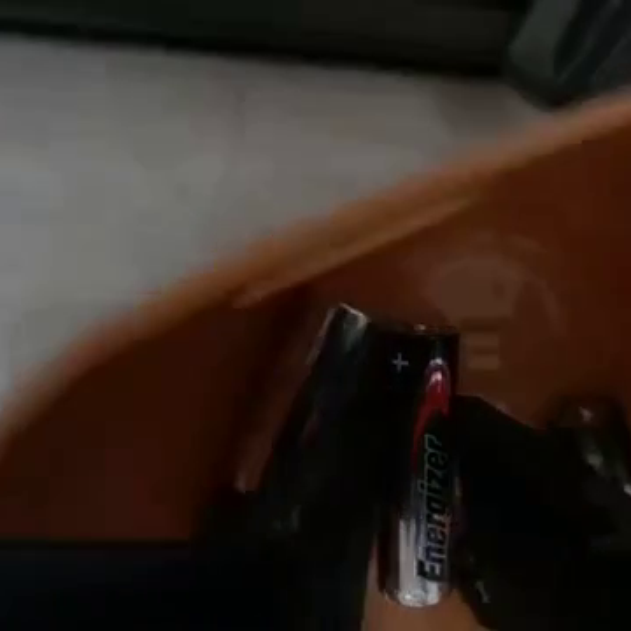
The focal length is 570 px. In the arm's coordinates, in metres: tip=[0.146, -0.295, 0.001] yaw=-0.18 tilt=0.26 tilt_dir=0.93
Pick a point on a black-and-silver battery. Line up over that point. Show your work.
Black-and-silver battery: at (421, 349)
Where the gripper would land: (416, 414)
Error right in the image ≈ -0.002 m
Error up in the image ≈ 0.016 m
Image right, in the arm's axes = (cos(yaw), sin(yaw)) = (cos(-0.18), sin(-0.18)) = (0.984, -0.179)
Image up, in the arm's axes = (-sin(yaw), cos(yaw)) = (0.179, 0.984)
Move = error right · image right + error up · image up = -0.002 · (0.984, -0.179) + 0.016 · (0.179, 0.984) = (0.001, 0.016) m
Goal = tip + move = (0.146, -0.295) + (0.001, 0.016) = (0.147, -0.279) m
Length of the move = √(0.001² + 0.016²) = 0.016 m
Lined up before the move (within 0.02 m)? 0.016 < 0.02, so yes
